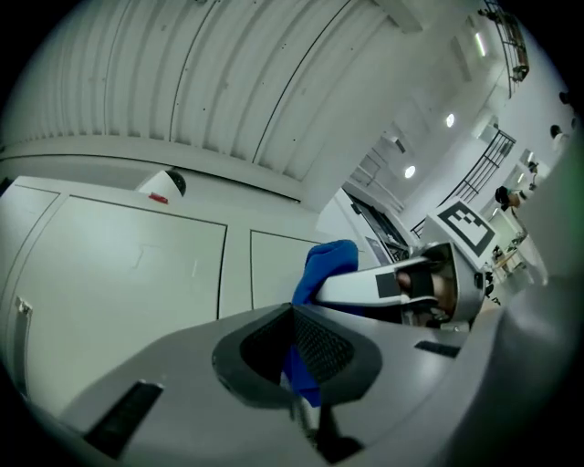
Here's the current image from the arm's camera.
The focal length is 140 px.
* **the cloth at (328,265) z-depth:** 0.123 metres
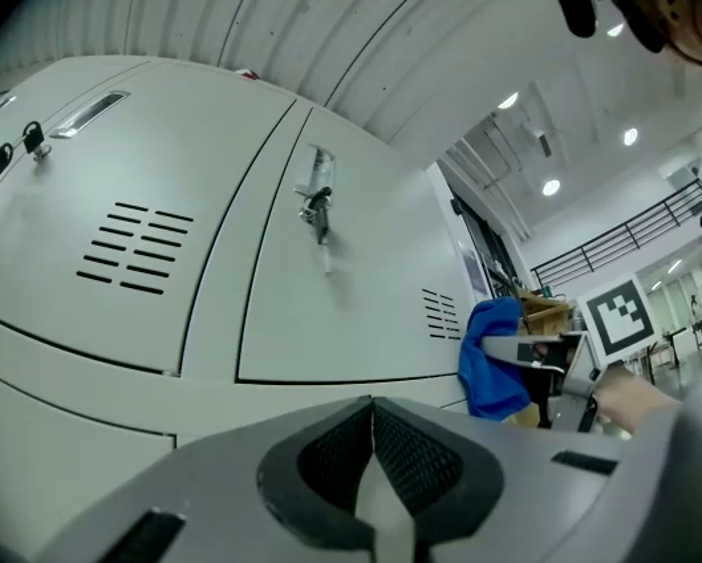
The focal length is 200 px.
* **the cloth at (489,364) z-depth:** 0.195 metres
